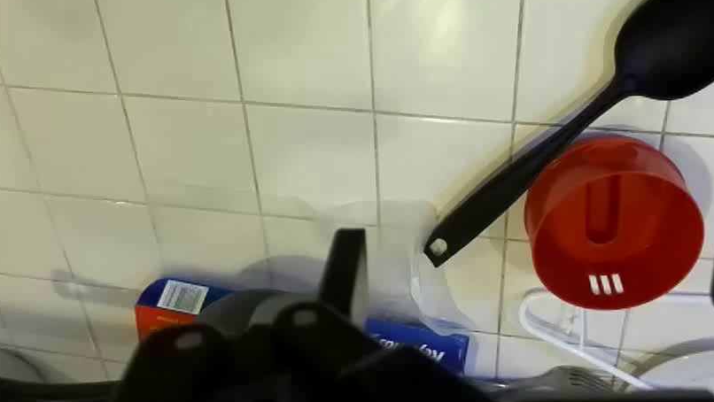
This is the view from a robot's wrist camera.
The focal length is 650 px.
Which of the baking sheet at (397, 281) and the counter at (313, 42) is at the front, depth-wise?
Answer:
The counter
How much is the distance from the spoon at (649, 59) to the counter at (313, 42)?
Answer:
About 24.7 cm
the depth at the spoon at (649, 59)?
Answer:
About 41.6 cm
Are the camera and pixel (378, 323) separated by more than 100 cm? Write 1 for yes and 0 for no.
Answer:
0
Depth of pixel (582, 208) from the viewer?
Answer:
About 49.5 cm
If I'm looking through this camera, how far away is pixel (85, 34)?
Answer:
About 55.7 cm
